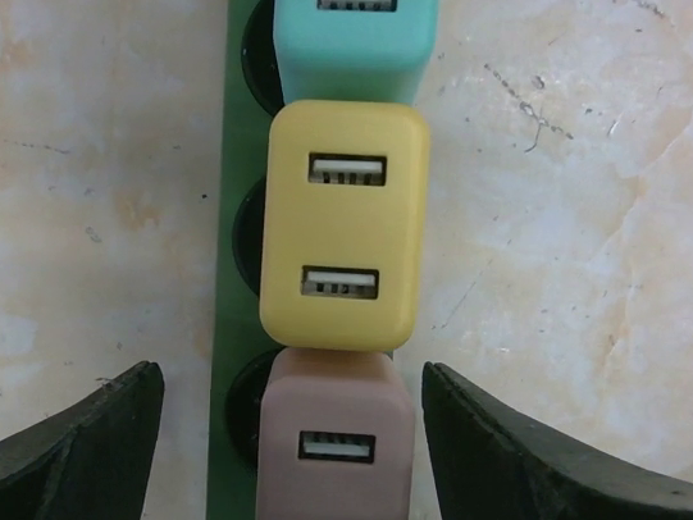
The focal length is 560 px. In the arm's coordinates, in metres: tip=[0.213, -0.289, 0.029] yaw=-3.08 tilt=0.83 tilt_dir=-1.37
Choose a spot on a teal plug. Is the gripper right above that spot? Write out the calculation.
Teal plug: pixel (351, 45)
Going straight down, the gripper lands at: (290, 379)
Gap right in the image ≈ 0.019 m
Gap up in the image ≈ 0.063 m
Image right, in the arm's axes = (cos(yaw), sin(yaw)) = (cos(-3.08), sin(-3.08)) = (-0.998, -0.062)
Image up, in the arm's axes = (-sin(yaw), cos(yaw)) = (0.062, -0.998)
Move = gap right * image right + gap up * image up = 0.019 * (-0.998, -0.062) + 0.063 * (0.062, -0.998) = (-0.015, -0.064) m
New position = tip + move = (0.213, -0.289) + (-0.015, -0.064) = (0.198, -0.353) m
Distance to move = sqrt((-0.015)^2 + (-0.064)^2) = 0.066 m
Lined up (within 0.02 m)? 0.066 >= 0.02, so no
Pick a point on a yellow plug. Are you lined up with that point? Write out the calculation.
Yellow plug: pixel (347, 159)
Going straight down, the gripper lands at: (290, 379)
Gap right in the image ≈ 0.018 m
Gap up in the image ≈ 0.046 m
Image right, in the arm's axes = (cos(yaw), sin(yaw)) = (cos(-3.08), sin(-3.08)) = (-0.998, -0.062)
Image up, in the arm's axes = (-sin(yaw), cos(yaw)) = (0.062, -0.998)
Move = gap right * image right + gap up * image up = 0.018 * (-0.998, -0.062) + 0.046 * (0.062, -0.998) = (-0.015, -0.047) m
New position = tip + move = (0.213, -0.289) + (-0.015, -0.047) = (0.198, -0.336) m
Distance to move = sqrt((-0.015)^2 + (-0.047)^2) = 0.049 m
Lined up (within 0.02 m)? 0.049 >= 0.02, so no
